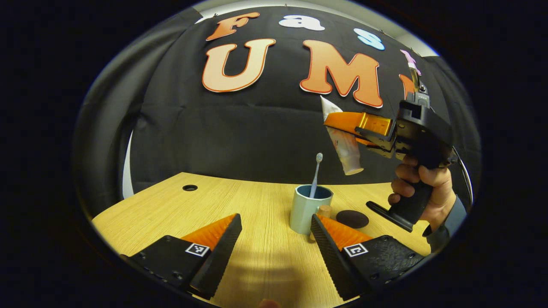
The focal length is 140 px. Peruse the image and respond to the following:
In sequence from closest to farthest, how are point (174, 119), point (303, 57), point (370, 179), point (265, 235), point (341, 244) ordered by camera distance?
point (341, 244) < point (265, 235) < point (303, 57) < point (174, 119) < point (370, 179)

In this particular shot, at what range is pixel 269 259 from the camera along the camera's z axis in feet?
0.596

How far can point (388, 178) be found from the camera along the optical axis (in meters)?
0.596

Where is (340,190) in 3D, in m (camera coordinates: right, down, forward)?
(0.287, 0.165, 0.524)

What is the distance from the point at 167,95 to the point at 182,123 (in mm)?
196

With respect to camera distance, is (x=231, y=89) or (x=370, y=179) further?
(x=370, y=179)

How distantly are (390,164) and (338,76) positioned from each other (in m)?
0.598

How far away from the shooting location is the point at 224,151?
534 mm

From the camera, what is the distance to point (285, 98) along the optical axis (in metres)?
0.456

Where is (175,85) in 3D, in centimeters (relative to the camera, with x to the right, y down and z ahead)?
(-45.4, -37.2, 42.8)

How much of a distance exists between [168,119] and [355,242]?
72.8 cm

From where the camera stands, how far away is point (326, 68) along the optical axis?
1.308 feet

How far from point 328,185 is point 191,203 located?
0.545 meters

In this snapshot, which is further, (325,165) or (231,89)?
(325,165)

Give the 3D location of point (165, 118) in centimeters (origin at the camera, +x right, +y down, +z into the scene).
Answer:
(-49.8, -19.9, 46.7)

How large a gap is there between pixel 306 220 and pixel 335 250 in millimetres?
198

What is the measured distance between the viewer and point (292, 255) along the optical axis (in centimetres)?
19.4

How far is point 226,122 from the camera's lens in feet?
1.615

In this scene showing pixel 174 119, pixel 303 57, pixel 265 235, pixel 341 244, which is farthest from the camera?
pixel 174 119

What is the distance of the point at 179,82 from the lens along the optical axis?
42.6cm

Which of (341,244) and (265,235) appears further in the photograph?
(265,235)

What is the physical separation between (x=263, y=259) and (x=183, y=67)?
82.8 cm

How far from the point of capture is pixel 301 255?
193mm
